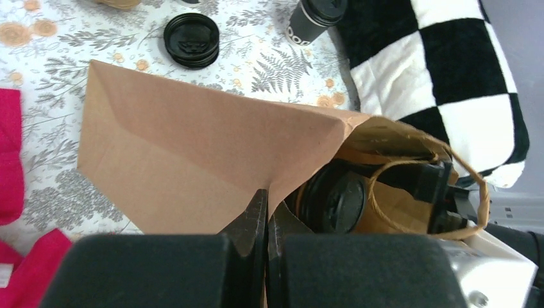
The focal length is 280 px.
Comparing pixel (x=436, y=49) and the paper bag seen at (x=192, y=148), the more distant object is pixel (x=436, y=49).
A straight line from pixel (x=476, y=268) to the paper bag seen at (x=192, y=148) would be 17.0 cm long.
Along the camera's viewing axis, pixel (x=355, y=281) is 3.0 cm out.
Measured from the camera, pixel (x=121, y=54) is 45.6 cm away.
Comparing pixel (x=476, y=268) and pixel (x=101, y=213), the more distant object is pixel (x=101, y=213).
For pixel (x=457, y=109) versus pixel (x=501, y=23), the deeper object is pixel (x=501, y=23).
